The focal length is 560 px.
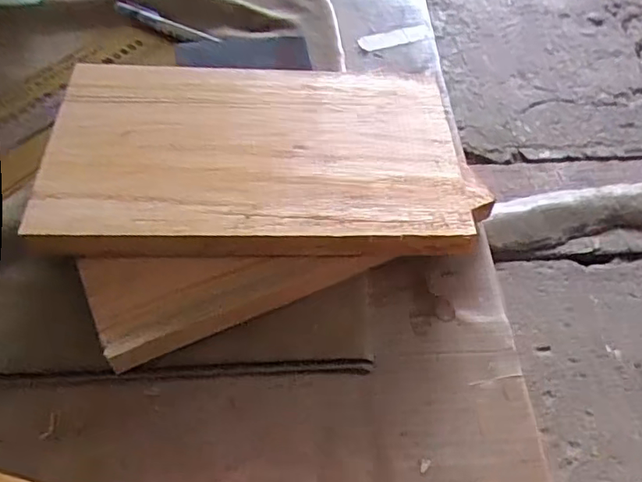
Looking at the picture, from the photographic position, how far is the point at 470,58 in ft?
5.482

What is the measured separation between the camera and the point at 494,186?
4.637 ft

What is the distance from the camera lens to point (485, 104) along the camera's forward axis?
5.101 ft

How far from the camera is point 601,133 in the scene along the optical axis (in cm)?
153.1

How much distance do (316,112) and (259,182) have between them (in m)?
0.075

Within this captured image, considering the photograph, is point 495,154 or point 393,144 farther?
point 495,154

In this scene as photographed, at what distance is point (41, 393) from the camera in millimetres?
303

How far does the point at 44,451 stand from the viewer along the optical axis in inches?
11.58

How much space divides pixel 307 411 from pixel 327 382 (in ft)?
0.063

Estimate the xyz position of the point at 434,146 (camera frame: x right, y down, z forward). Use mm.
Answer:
(73, -62, 362)

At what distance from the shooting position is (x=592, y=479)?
1012 millimetres

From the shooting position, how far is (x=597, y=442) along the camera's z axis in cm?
105.5

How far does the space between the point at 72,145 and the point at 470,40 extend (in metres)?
1.608

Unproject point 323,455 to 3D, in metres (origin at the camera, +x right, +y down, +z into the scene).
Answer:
(0.001, 0.112, 0.293)

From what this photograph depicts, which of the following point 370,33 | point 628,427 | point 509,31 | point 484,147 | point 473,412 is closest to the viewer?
point 473,412

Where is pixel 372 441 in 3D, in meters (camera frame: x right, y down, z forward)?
(0.027, 0.106, 0.296)

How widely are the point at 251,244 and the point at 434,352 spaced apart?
0.407ft

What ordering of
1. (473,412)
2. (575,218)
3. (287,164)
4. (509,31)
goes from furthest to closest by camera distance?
(509,31), (575,218), (287,164), (473,412)

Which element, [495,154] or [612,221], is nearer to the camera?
[612,221]

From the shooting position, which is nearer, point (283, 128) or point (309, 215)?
point (309, 215)

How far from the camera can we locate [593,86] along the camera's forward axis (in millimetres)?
1634

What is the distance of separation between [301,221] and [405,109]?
12.0 cm

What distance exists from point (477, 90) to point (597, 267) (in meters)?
0.610
